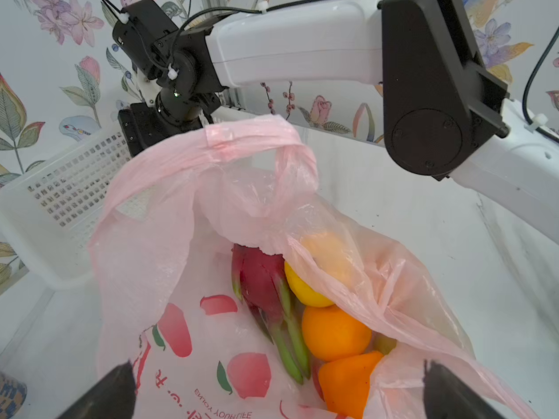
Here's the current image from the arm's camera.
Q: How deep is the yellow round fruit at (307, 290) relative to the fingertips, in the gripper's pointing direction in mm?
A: roughly 172 mm
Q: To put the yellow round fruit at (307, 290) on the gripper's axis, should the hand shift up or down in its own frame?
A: down
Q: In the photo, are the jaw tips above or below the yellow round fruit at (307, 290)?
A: below
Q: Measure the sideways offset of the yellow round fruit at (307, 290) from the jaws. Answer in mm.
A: 28 mm right
